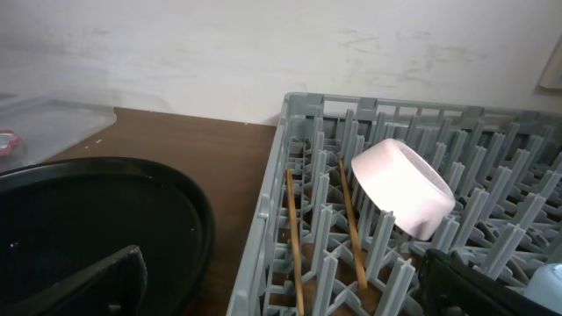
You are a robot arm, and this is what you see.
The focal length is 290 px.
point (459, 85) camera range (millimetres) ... 535
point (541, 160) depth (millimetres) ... 512
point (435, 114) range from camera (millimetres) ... 522
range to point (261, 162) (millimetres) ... 513
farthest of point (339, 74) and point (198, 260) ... point (339, 74)
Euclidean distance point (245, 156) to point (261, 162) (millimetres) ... 36
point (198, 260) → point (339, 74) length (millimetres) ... 438
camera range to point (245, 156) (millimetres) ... 529
